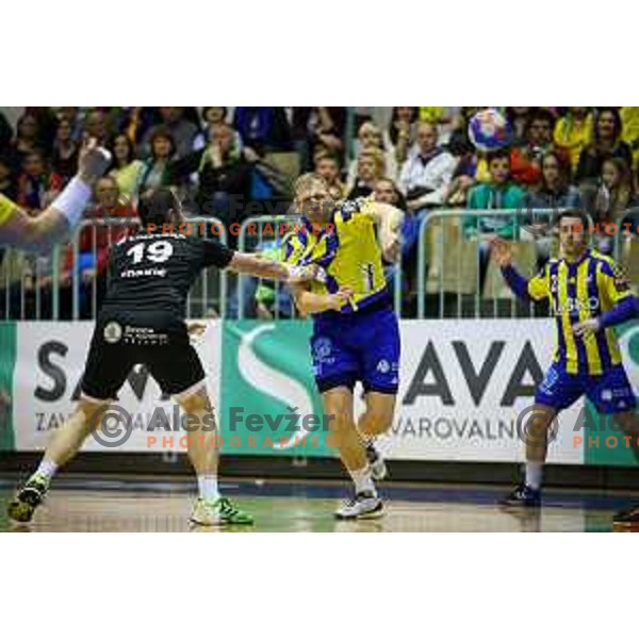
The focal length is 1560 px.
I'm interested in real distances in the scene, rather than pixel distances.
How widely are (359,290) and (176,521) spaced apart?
70.7 inches

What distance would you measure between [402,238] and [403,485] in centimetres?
188

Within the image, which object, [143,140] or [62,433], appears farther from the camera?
[143,140]

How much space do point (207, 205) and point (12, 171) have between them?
61.0 inches

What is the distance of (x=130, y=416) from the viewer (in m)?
12.6

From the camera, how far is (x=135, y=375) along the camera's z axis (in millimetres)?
12586

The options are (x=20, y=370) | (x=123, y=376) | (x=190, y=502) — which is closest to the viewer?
(x=123, y=376)

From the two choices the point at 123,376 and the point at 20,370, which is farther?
the point at 20,370

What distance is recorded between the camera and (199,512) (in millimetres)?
9164

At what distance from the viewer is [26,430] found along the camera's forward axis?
12688mm

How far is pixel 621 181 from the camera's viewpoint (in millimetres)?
11273

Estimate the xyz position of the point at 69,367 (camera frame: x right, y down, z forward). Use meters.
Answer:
(-2.02, 0.39, 12.67)

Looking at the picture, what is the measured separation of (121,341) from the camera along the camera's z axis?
29.8 feet

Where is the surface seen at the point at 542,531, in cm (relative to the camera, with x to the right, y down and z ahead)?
(128, 122, 895)

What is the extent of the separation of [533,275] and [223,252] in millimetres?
3158

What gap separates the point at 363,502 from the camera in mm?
9617

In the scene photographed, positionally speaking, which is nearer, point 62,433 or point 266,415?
point 62,433

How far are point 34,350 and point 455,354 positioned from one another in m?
3.47

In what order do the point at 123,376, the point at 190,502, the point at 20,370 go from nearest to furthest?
1. the point at 123,376
2. the point at 190,502
3. the point at 20,370

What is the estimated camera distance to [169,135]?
12.5 metres

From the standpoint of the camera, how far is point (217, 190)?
12406 mm

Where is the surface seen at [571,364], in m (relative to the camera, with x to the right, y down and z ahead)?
(1.69, 0.30, 10.48)

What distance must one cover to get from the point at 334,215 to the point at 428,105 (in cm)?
176
